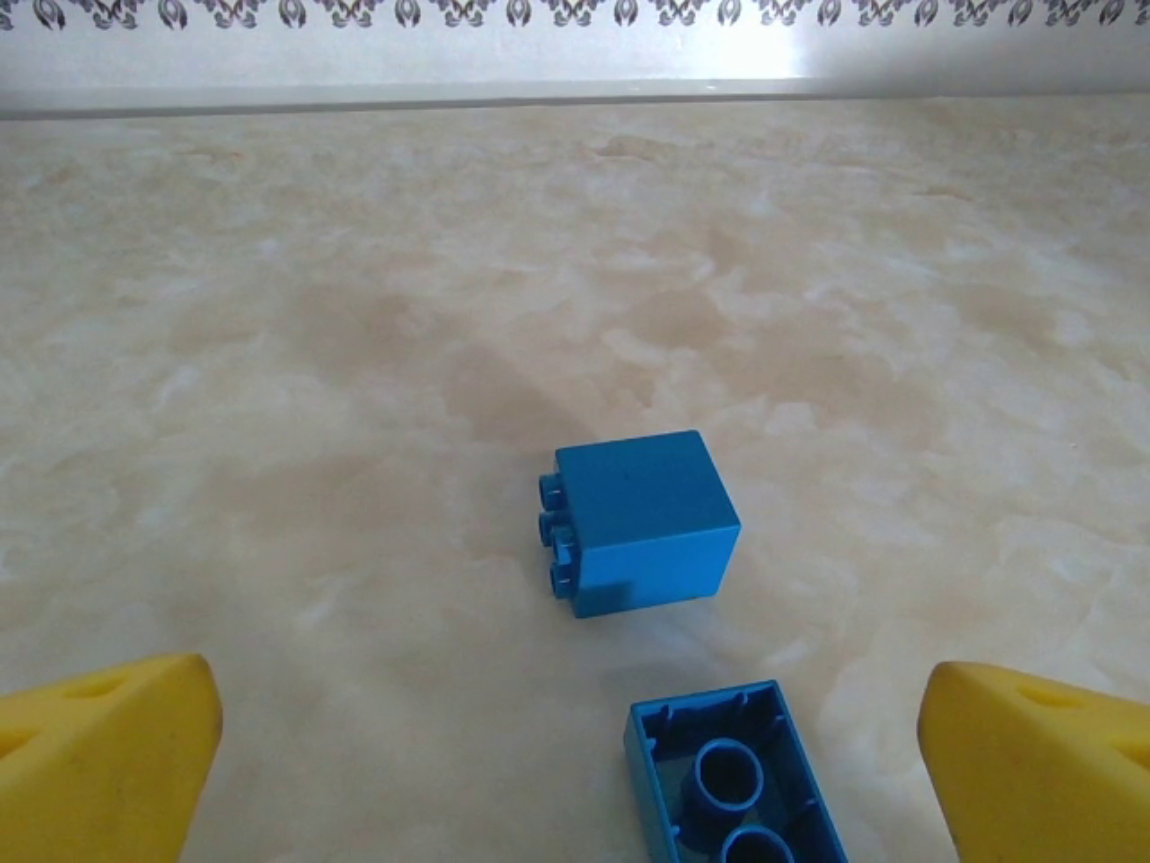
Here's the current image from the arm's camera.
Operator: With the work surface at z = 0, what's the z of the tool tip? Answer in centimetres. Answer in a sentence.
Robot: The tips are 7.3 cm up.
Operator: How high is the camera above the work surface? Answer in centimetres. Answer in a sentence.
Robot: It's 16.4 cm up.
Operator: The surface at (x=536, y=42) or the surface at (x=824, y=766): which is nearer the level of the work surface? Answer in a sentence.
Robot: The surface at (x=824, y=766) is lower.
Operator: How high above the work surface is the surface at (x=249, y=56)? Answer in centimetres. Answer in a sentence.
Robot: It's 2.2 cm up.
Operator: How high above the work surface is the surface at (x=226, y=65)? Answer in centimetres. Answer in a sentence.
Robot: It's 1.8 cm up.
